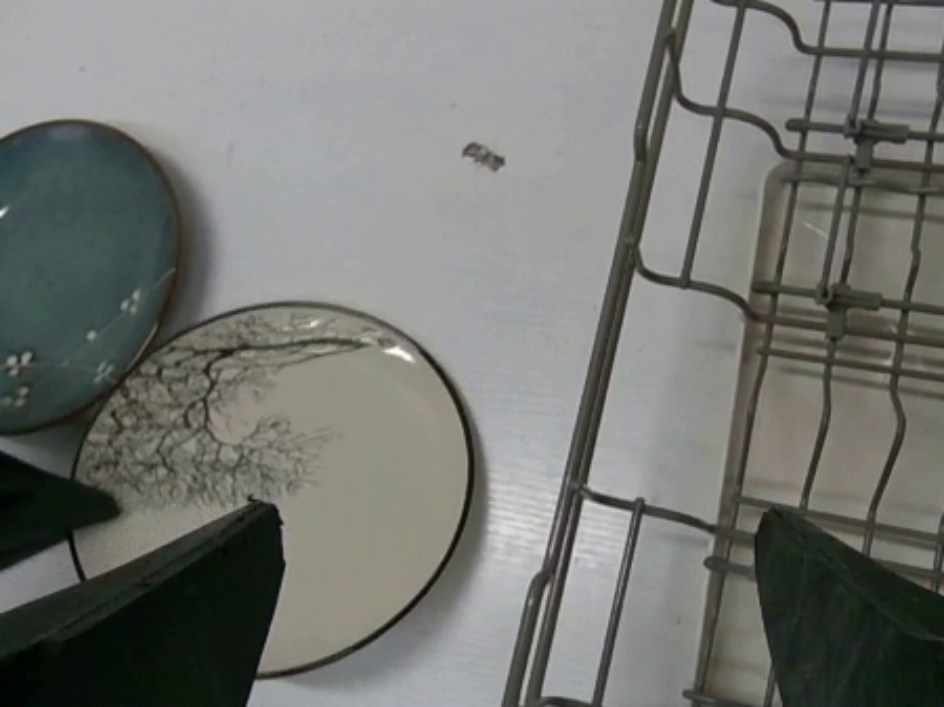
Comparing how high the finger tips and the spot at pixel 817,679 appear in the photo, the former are higher.
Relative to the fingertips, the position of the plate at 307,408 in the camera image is higher.
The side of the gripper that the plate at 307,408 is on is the left.
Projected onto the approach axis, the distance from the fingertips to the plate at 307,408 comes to 0.235 m.
